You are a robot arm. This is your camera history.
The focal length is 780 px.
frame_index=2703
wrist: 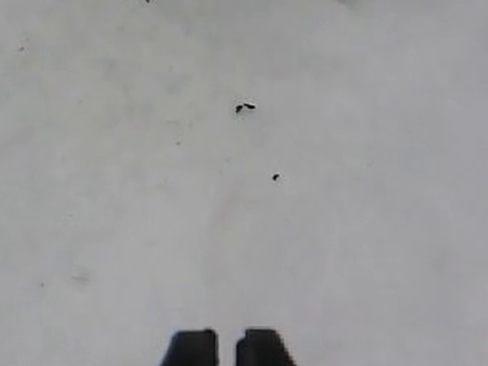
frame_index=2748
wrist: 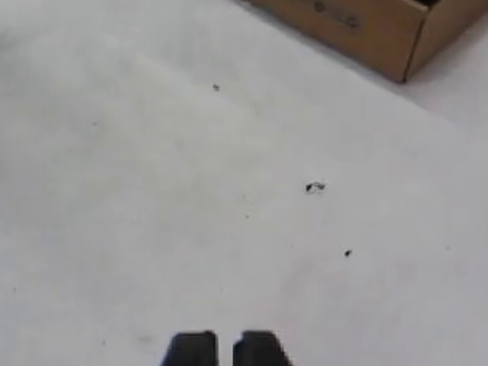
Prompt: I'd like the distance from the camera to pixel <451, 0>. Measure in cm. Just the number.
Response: 44.2

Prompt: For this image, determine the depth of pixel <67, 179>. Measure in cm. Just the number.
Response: 37.3

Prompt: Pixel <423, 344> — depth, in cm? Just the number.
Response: 33.3

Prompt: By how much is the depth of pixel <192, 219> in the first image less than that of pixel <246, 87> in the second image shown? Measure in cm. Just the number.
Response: 7.8

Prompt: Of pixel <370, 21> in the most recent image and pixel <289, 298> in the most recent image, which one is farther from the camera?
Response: pixel <370, 21> in the most recent image

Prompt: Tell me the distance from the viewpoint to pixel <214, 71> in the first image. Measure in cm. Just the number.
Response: 40.2

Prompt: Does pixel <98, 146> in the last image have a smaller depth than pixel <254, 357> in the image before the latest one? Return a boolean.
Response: False

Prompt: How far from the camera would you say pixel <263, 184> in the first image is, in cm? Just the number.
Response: 37.1

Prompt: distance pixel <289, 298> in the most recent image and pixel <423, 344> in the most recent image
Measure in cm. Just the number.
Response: 6.0

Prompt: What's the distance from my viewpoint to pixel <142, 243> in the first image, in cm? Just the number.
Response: 34.8

